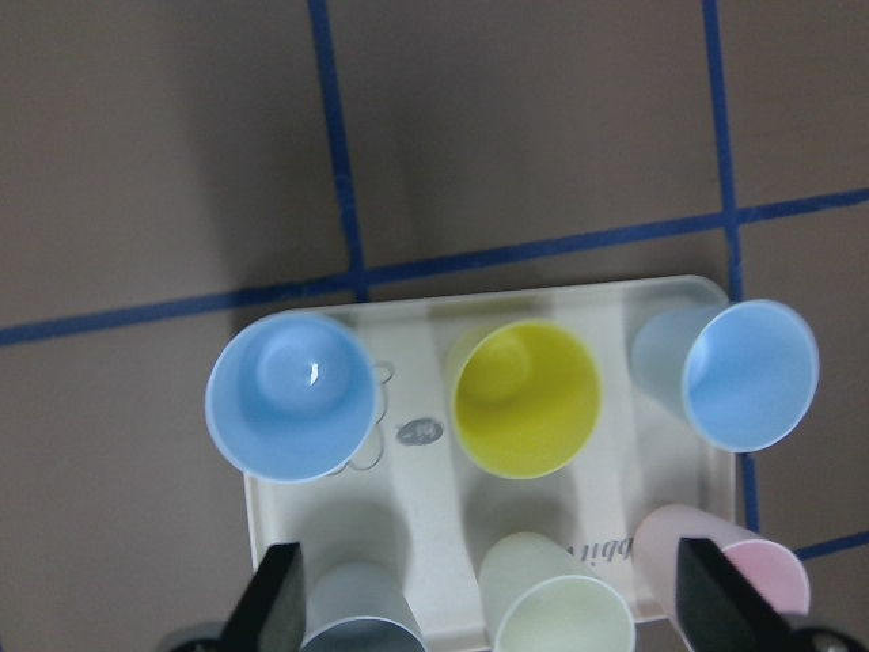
Relative to my fingers, the cup near (735, 367) is on my right.
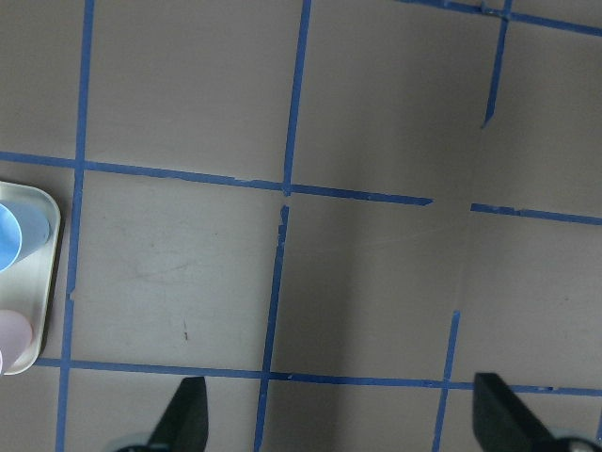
Relative to my fingers, the cup near (23, 223) is on my left.
